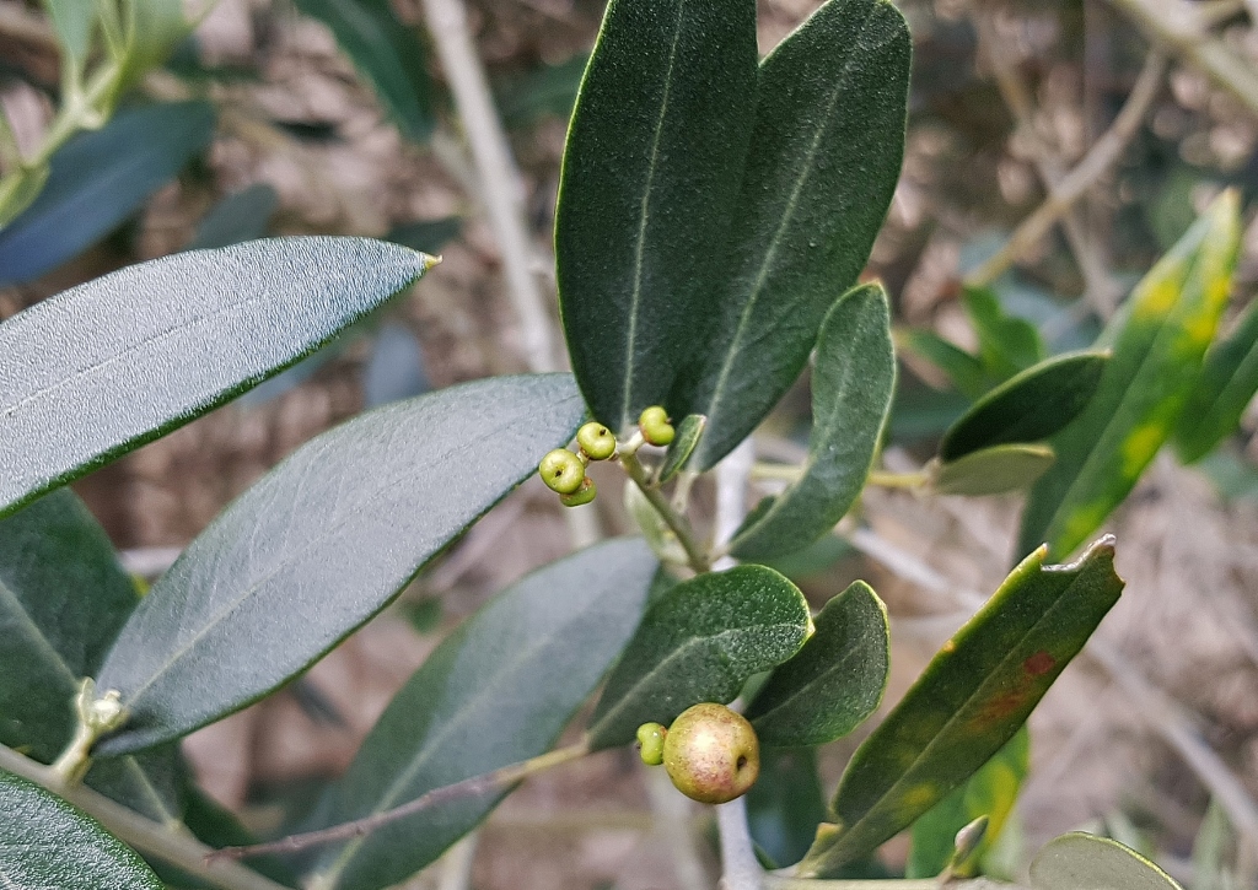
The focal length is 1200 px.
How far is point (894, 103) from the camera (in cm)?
9.5
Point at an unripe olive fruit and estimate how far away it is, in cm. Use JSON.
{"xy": [713, 753], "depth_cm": 9.2}
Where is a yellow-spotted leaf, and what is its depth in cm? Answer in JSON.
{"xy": [1139, 384], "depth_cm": 14.8}
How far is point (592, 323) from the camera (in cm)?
9.8
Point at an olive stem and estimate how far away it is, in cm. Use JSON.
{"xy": [412, 805], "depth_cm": 11.2}
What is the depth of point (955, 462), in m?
0.13
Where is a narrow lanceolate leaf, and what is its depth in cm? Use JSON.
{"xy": [323, 548], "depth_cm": 9.5}
